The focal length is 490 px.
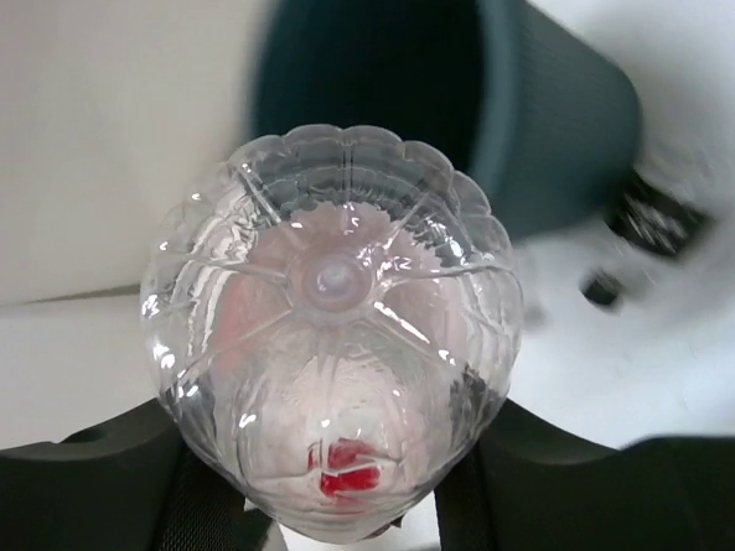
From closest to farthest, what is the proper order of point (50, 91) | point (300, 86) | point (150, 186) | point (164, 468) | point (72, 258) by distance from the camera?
point (164, 468) < point (300, 86) < point (50, 91) < point (150, 186) < point (72, 258)

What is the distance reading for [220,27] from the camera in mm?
650

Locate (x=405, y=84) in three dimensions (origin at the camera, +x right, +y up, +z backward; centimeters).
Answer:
(3.2, 16.1, -41.2)

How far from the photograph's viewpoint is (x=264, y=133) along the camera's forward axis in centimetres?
37.6

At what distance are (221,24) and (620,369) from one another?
24.75 inches

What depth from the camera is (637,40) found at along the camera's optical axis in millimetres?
385

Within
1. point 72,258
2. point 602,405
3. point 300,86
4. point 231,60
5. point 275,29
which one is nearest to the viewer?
point 275,29

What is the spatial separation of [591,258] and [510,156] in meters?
0.25

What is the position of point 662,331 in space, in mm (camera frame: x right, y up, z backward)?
(241, -46, -392)

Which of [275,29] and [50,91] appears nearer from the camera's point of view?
[275,29]

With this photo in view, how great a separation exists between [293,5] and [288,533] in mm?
907

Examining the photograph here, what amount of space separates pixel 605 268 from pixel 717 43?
0.18 meters

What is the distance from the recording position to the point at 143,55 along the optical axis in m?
0.63

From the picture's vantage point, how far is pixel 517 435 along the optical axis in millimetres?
74

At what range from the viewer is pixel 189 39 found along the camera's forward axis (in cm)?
64.3

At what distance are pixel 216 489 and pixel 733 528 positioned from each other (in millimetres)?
91

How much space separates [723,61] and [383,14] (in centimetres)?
24.4

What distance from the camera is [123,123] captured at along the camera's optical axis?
713mm

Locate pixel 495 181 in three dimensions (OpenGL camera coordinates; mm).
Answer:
(58, 43, -222)

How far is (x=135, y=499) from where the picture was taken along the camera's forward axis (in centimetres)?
6.3

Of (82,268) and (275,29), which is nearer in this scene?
(275,29)

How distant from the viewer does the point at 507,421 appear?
8.2 cm
